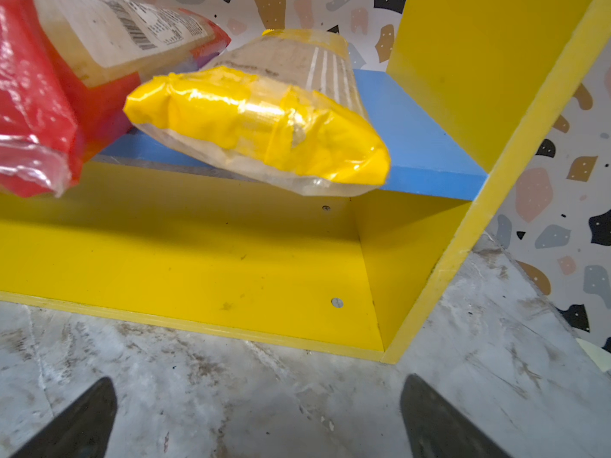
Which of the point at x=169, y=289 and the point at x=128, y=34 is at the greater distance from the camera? the point at x=169, y=289
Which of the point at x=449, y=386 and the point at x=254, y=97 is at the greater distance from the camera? the point at x=449, y=386
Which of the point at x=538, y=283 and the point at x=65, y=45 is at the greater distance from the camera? the point at x=538, y=283
